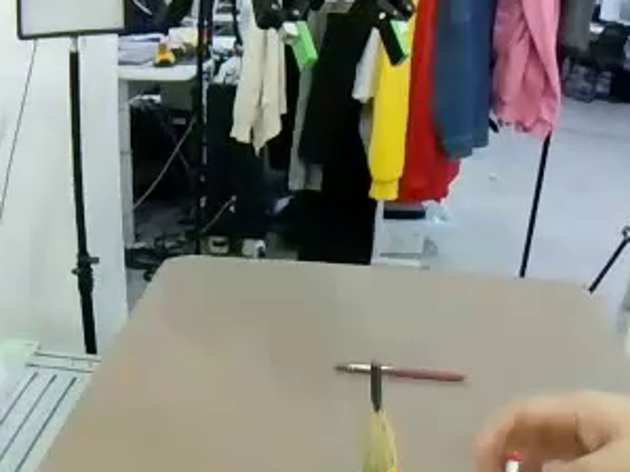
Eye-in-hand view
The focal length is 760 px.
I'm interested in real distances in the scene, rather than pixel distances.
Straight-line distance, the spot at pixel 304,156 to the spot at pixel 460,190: 244.1 cm.
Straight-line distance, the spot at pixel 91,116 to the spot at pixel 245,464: 155.2 cm.
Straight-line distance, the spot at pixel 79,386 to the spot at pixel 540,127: 155.0 cm.
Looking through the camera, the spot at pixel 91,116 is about 201.8 cm away.
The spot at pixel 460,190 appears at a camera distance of 433.9 cm.
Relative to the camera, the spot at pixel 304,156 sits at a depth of 205.4 cm.
